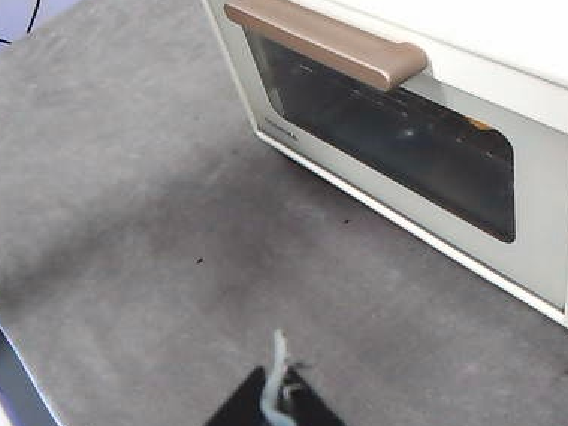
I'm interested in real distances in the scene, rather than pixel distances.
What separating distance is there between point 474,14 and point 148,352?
1.053 feet

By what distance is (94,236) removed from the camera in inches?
23.23

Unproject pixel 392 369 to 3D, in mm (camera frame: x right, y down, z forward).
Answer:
(70, 102, 432)

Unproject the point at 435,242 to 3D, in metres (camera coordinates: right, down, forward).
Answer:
(0.102, 0.020, 0.453)

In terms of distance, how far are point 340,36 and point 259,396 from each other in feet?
0.897

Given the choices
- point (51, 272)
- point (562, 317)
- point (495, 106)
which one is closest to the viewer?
point (495, 106)

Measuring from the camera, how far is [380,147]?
44.2 centimetres

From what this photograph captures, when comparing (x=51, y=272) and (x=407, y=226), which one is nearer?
(x=407, y=226)

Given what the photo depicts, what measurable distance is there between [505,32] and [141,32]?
22.90 inches

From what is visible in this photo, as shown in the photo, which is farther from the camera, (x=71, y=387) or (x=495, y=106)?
(x=71, y=387)

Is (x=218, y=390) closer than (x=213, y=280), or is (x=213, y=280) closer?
(x=218, y=390)

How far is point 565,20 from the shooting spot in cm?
29.8

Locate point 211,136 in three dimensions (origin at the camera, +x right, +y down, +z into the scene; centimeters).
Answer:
(-6.9, -7.2, 64.3)

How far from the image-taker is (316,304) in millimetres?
483

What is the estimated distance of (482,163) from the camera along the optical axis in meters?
0.363

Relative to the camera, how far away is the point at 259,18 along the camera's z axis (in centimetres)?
38.7

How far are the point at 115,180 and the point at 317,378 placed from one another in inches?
11.83

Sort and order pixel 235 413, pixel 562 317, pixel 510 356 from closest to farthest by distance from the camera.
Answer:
pixel 235 413
pixel 562 317
pixel 510 356

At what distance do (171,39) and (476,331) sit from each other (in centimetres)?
50.4

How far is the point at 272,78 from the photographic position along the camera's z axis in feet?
1.659

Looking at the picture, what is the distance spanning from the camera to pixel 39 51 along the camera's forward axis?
2.743 feet

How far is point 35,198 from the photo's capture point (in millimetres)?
648

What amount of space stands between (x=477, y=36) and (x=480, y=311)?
205 mm
